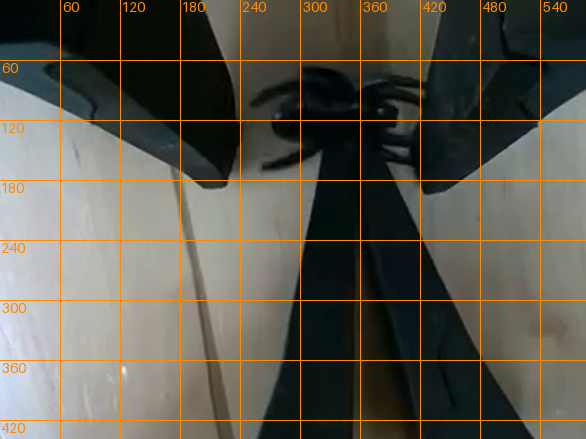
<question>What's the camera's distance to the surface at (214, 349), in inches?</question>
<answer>approximately 3.8 inches</answer>
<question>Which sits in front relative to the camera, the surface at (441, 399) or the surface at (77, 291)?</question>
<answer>the surface at (441, 399)</answer>
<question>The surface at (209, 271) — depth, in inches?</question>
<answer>approximately 3.7 inches</answer>
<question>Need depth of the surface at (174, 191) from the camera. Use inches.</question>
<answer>approximately 3.6 inches</answer>
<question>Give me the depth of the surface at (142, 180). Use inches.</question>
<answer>approximately 3.6 inches</answer>
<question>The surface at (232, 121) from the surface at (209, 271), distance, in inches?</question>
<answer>approximately 1.0 inches</answer>
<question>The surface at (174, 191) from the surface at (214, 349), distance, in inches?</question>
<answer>approximately 1.1 inches</answer>
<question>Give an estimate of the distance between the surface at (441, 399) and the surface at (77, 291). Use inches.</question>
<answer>approximately 2.5 inches</answer>
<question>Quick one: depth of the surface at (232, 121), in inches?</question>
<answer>approximately 3.5 inches</answer>
